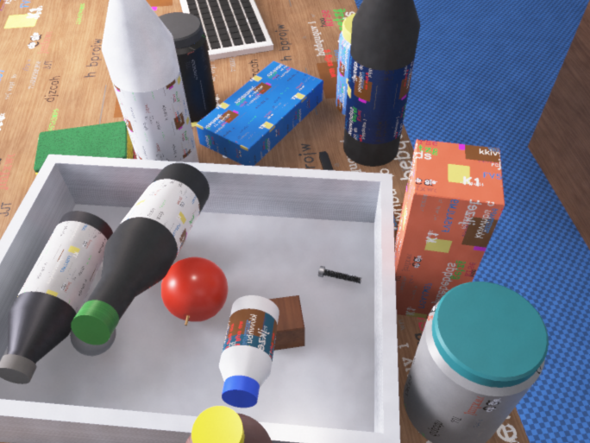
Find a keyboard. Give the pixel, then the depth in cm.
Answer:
(222,6), 96.0 cm

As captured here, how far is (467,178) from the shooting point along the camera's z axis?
1.445 feet

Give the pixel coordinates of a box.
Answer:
(445, 221)

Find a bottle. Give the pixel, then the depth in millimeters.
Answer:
[142, 249], 459 millimeters

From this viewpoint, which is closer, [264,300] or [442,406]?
[442,406]

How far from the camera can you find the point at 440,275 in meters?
0.507

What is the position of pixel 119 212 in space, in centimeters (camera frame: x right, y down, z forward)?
(-21.8, -1.1, 66.8)

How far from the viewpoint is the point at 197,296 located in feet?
1.715

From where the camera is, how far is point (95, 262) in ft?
1.822

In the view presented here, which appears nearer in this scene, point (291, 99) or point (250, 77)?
point (291, 99)

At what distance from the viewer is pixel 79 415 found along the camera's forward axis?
0.434 m

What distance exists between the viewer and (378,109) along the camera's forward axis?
25.38 inches

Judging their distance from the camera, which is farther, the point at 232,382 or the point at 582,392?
the point at 582,392

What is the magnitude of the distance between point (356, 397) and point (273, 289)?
148 millimetres

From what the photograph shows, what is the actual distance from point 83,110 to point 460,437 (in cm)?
67.0

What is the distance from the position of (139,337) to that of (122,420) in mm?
135

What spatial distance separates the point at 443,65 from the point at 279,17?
160.5cm

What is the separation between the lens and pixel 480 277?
1.657 m

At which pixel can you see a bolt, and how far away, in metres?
(337, 275), 0.594 metres

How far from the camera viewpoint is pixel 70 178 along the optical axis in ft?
2.106

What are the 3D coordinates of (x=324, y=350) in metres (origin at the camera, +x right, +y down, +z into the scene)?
(0.030, 0.130, 0.546)
